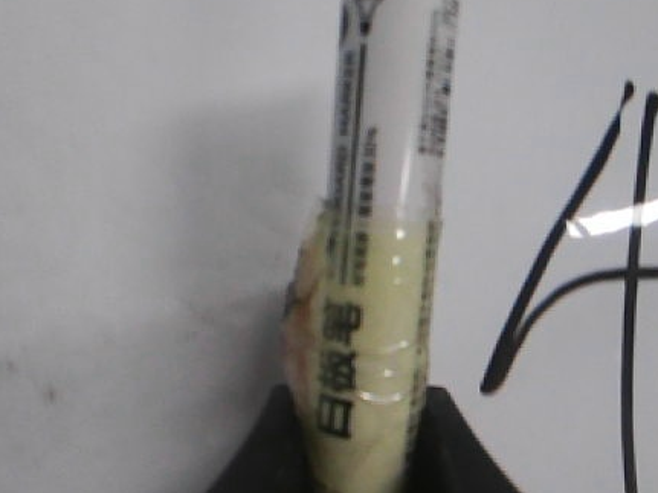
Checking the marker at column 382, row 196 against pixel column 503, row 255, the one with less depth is the marker at column 382, row 196.
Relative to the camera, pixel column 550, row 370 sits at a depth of 7 inches.
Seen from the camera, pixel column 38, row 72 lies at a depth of 5 inches.
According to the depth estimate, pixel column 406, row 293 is 4 inches from the camera.
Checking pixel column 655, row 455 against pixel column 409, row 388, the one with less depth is pixel column 409, row 388.
